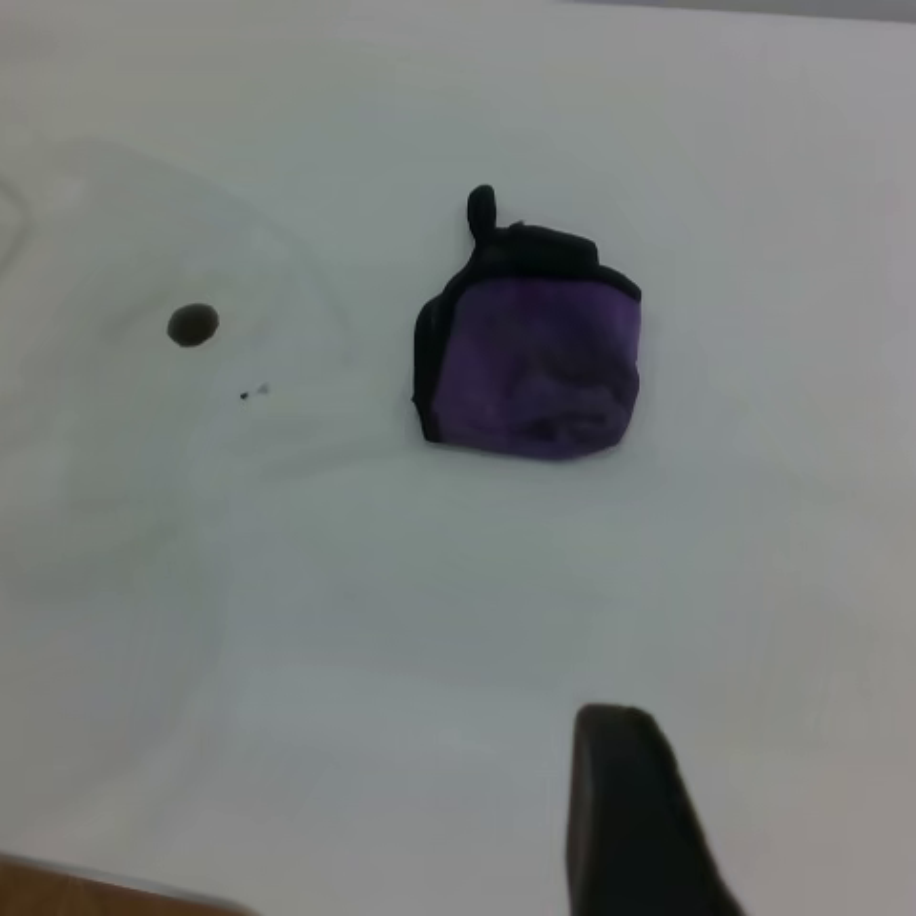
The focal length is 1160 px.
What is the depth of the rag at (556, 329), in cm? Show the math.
Actual size ≈ 11.1 cm
Edge pixels: (423, 309), (638, 342)
Size in pixels = √((638 - 423)² + (342 - 309)²) = 218 px
Depth = focal length · actual size / size in pixels = 1160 · 11.1 / 218 = 59.1 cm
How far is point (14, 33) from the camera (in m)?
0.788
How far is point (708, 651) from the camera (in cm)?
50.3
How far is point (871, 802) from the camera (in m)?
0.463
